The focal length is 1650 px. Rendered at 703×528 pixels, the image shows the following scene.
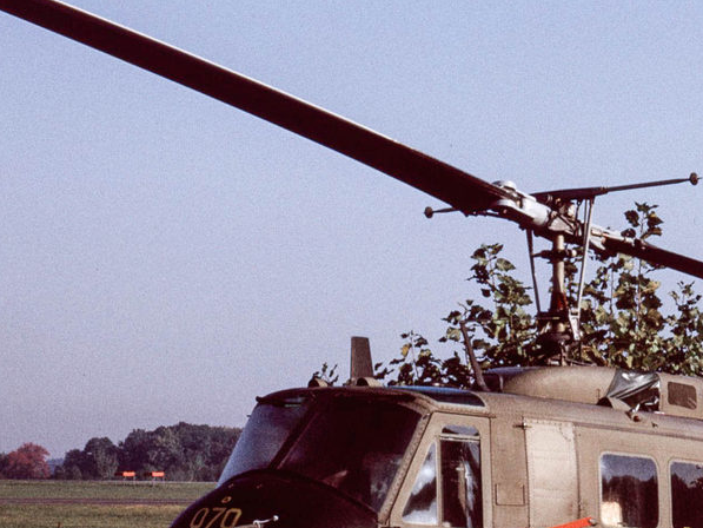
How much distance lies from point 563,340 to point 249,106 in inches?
167

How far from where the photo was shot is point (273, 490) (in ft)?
40.2

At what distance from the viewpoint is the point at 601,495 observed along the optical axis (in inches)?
526

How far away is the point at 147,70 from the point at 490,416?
3879mm

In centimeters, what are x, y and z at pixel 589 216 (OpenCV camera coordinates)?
(200, -40, 1383)

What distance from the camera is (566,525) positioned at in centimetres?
1304

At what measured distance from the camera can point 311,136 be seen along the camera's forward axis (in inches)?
459

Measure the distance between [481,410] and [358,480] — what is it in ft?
4.07

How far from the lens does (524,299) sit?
20.9 m

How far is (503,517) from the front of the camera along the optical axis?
501 inches

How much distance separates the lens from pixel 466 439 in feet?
41.6

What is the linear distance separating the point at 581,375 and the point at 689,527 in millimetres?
1615

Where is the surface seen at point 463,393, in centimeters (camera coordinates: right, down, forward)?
(88, 102, 1301)

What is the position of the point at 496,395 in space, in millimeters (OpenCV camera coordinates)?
(1159, 1052, 13182)

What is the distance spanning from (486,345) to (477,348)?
0.13m

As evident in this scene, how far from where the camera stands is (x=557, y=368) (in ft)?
46.8

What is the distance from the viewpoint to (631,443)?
13.7 meters

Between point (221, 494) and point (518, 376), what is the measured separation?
119 inches
